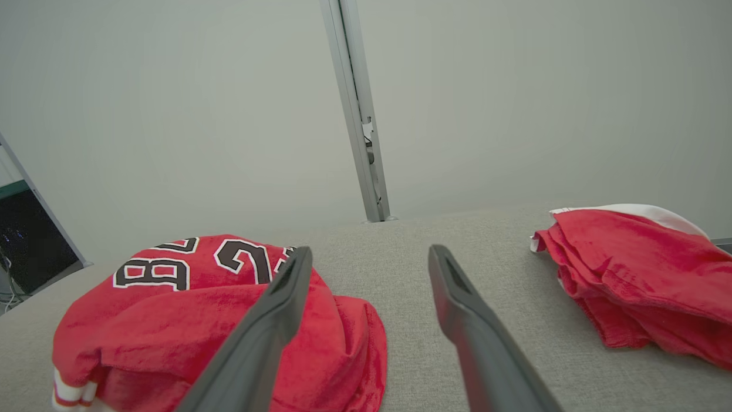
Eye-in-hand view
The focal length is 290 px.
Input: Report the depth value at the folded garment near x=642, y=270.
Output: 18.7 centimetres.
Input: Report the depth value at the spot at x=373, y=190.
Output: 76.7 centimetres.
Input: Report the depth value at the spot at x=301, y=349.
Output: 19.1 centimetres.
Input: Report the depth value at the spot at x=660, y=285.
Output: 17.3 centimetres.
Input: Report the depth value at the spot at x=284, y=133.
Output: 71.9 centimetres.
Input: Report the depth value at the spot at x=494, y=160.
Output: 70.0 centimetres.
